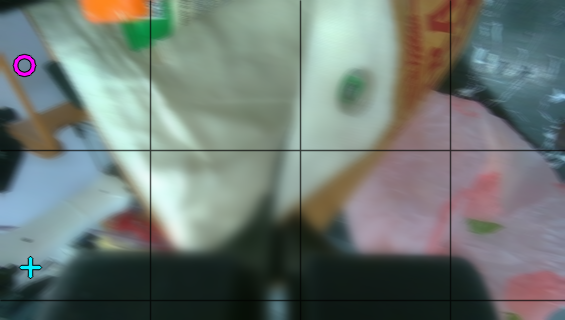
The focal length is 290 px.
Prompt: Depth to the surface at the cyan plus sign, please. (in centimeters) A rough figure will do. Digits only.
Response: 38

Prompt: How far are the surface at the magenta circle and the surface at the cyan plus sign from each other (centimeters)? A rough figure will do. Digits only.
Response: 42

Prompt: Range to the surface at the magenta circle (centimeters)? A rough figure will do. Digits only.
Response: 57

